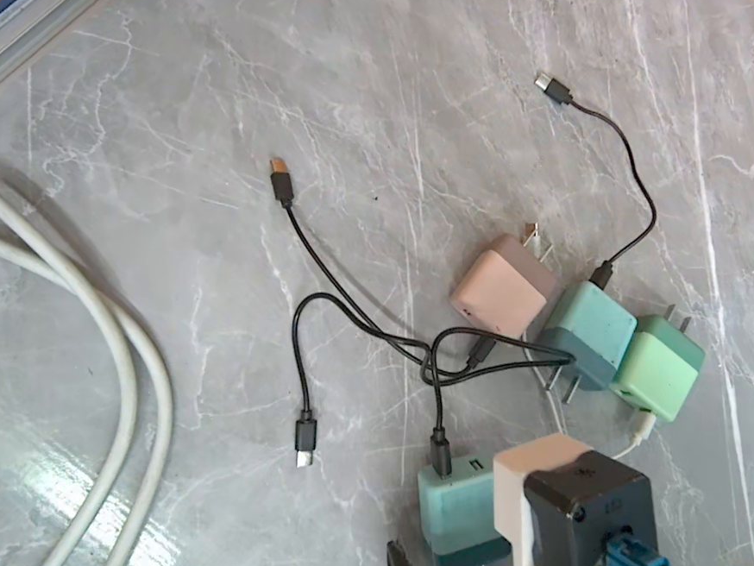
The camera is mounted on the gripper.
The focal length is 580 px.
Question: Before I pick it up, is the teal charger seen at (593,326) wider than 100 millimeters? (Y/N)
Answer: N

